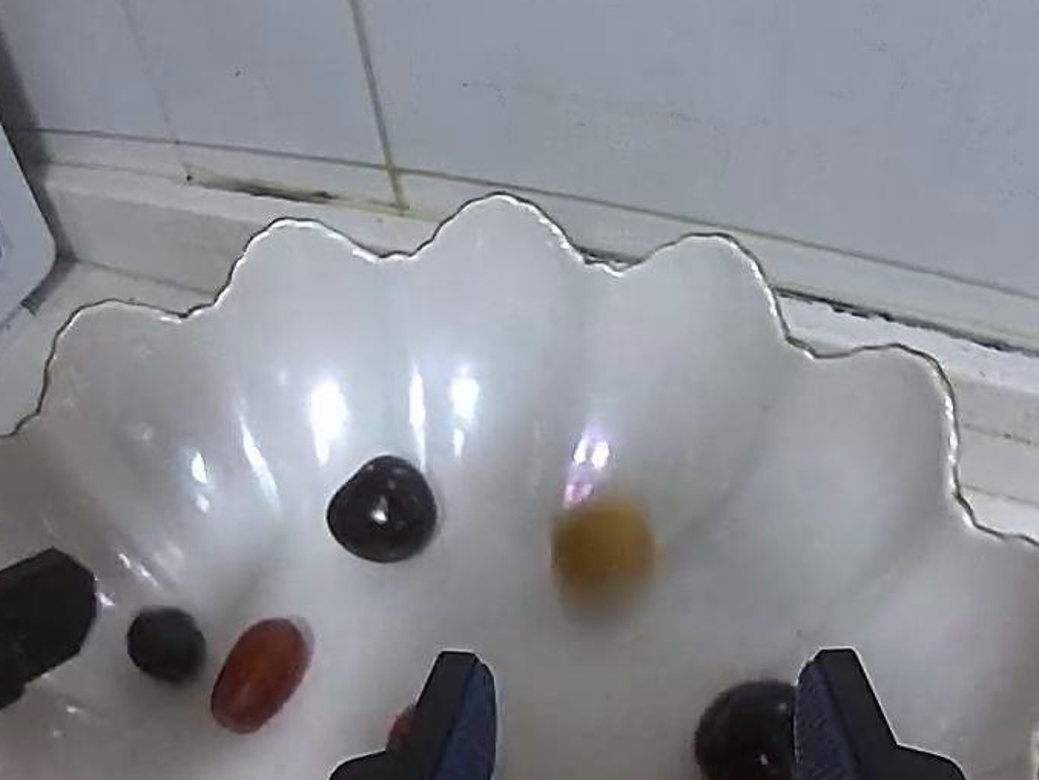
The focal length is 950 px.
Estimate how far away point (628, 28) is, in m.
0.226
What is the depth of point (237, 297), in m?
0.248
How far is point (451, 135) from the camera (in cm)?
27.5
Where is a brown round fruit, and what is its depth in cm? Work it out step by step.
Position in the image: (605, 548)
Opposite edges: (582, 499), (624, 603)
Size in the image = sqrt((624 - 582)^2 + (603 - 499)^2) = 112 px
Physical size: about 3.0 cm
Depth = focal length * physical size / size in the image = 950 * 3.0 / 112 = 25.4 cm
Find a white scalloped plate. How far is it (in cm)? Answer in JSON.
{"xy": [510, 229], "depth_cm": 25.3}
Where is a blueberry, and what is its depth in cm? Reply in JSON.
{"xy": [168, 644], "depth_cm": 22.8}
